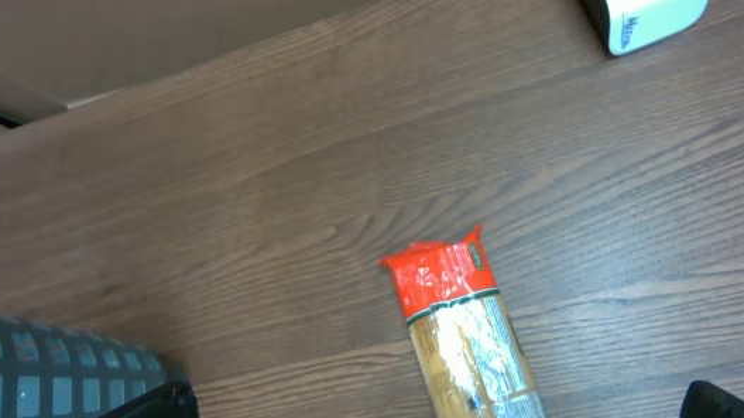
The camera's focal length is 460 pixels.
Straight-line range from the fingertips to the white barcode scanner near [637, 16]: 16.3 in.
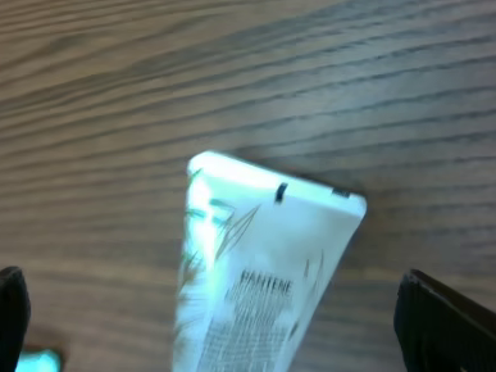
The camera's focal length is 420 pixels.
Straight-line range from the fingertips to the tube near [272, 223]: 2.7 in.
